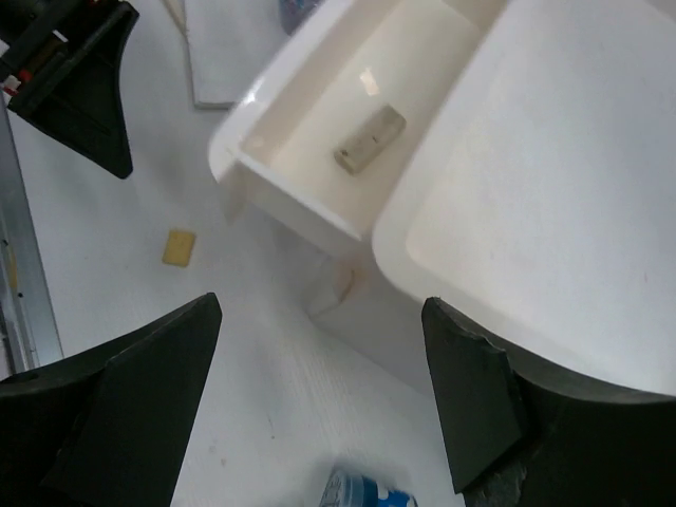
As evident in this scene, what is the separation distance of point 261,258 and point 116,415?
0.336 m

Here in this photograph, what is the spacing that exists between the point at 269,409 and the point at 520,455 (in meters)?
0.345

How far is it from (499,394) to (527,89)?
0.190m

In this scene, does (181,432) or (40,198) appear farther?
(40,198)

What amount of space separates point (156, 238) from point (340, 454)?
0.891ft

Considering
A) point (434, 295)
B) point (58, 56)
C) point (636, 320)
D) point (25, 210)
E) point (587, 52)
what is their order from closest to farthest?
point (434, 295) → point (636, 320) → point (587, 52) → point (58, 56) → point (25, 210)

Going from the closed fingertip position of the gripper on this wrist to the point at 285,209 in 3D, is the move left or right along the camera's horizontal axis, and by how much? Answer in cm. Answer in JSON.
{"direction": "left", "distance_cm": 2.1}

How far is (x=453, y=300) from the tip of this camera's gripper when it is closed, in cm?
6.1

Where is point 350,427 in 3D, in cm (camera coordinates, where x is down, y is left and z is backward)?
(16.1, -1.1, -39.7)

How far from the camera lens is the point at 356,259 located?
220 mm

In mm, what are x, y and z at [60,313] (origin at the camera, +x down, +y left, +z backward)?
(48, 250, -369)

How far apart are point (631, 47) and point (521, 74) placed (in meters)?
0.079

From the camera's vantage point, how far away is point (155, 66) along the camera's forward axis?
43.2 centimetres

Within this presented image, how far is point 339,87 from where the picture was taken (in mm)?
290

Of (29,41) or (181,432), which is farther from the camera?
(29,41)

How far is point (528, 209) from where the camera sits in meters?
0.201

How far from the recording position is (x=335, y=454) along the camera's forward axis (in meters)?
0.389

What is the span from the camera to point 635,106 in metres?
0.227

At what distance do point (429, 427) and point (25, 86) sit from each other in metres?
0.424

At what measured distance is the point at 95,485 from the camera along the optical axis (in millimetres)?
75

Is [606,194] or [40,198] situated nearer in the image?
[606,194]

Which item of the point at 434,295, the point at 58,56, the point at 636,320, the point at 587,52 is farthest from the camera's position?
the point at 58,56

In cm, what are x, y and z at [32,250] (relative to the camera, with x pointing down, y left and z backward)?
(-0.8, 28.3, -37.9)

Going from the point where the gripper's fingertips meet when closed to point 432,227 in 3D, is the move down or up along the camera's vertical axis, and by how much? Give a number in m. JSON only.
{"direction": "up", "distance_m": 0.031}

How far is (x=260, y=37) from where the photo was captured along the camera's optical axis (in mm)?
451

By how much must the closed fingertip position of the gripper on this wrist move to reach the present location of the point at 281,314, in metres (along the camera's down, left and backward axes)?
(0.037, 0.049, -0.257)

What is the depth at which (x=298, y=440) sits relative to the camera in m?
0.386
